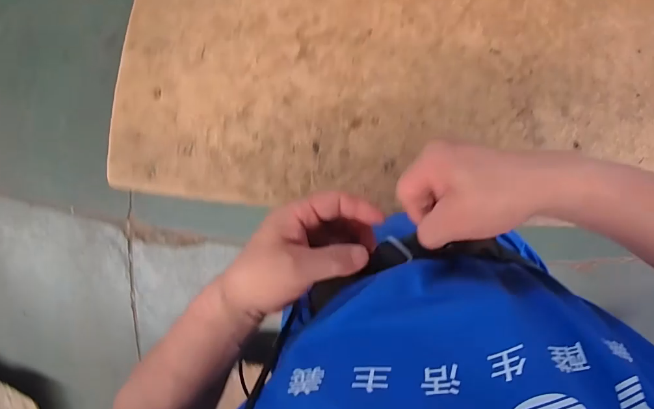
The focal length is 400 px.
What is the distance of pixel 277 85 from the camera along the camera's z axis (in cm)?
54.7

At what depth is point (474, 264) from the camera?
0.973 feet

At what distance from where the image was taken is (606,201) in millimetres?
219

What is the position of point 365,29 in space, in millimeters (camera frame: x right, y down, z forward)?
(51, -252, 537)

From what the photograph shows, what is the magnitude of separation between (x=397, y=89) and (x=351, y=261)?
32.5 cm

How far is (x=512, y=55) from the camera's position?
20.98 inches

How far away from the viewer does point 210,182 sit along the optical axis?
1.861 ft

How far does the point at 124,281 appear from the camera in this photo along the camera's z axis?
54.37 inches

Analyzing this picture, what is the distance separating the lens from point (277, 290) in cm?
30.1

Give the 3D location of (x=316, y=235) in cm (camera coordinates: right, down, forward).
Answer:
(-0.9, 2.7, 34.4)

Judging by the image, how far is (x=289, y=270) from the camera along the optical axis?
0.292 metres

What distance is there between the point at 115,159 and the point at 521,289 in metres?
0.576

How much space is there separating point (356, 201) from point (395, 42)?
321mm

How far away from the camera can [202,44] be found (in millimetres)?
544

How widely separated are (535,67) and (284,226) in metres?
0.479

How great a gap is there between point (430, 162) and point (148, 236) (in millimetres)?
1300

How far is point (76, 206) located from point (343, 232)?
1444mm

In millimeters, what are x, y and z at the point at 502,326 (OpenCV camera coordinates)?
(108, 81, 231)
